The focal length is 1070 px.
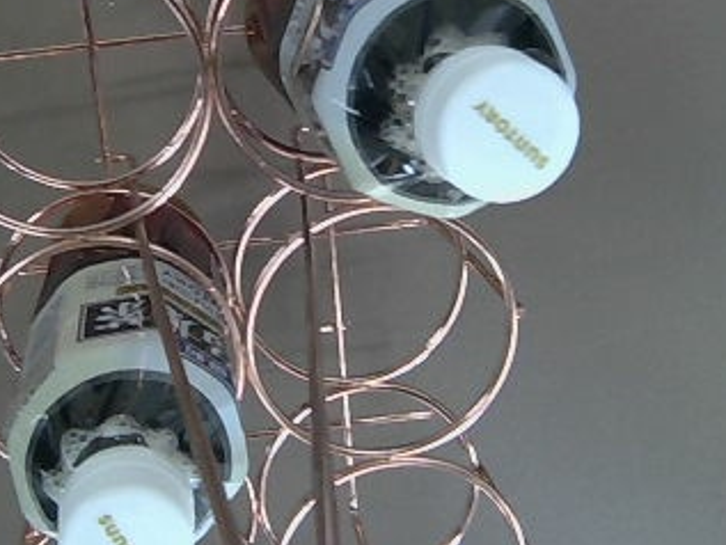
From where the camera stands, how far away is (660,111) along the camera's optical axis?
48.8 centimetres

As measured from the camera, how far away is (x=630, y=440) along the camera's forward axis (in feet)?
1.806

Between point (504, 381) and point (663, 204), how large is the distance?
112mm

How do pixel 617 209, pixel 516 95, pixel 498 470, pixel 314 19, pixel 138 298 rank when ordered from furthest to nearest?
1. pixel 498 470
2. pixel 617 209
3. pixel 138 298
4. pixel 314 19
5. pixel 516 95

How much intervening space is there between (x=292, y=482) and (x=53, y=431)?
27.3 centimetres

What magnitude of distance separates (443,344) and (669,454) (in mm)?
129

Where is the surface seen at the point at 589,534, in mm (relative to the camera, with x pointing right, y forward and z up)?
(114, 569, -132)

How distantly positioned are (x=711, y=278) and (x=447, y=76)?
1.069 ft

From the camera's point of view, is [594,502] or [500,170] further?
[594,502]

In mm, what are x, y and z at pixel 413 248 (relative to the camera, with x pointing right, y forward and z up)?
(23, 502, 11)

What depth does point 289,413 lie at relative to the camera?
526mm

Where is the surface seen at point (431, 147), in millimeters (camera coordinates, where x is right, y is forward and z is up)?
(15, 236, 27)

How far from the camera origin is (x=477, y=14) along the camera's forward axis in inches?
9.82

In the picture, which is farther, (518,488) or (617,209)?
(518,488)

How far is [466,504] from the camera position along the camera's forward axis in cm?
55.7

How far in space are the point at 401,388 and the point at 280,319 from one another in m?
0.068

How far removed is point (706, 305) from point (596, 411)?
0.073 m

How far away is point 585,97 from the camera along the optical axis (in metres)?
0.482

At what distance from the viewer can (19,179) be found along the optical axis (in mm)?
471

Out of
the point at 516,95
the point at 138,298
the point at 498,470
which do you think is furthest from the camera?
the point at 498,470

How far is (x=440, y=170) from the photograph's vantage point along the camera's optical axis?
237mm

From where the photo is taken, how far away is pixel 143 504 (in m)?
0.246

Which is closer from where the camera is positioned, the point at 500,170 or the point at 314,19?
the point at 500,170
